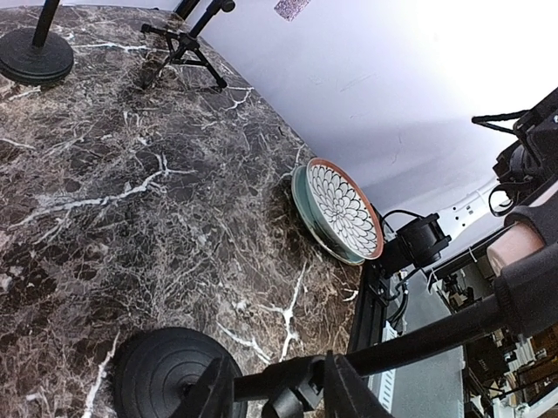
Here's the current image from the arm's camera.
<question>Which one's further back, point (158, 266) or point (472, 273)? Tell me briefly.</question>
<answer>Point (472, 273) lies farther out.</answer>
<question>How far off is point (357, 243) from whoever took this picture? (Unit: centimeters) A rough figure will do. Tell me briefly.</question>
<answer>It's about 52 cm away.</answer>
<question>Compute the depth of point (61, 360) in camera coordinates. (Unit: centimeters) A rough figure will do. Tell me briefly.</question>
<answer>Roughly 15 cm from the viewpoint.</answer>
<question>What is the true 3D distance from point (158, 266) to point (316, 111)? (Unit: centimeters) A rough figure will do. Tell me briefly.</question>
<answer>About 57 cm, straight-line.</answer>
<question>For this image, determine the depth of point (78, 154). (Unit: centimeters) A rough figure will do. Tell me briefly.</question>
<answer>Roughly 25 cm from the viewpoint.</answer>
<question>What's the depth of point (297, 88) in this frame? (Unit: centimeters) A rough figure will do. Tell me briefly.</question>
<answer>69 cm from the camera.</answer>
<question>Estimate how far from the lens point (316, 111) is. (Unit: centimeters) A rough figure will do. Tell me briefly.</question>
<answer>Roughly 70 cm from the viewpoint.</answer>
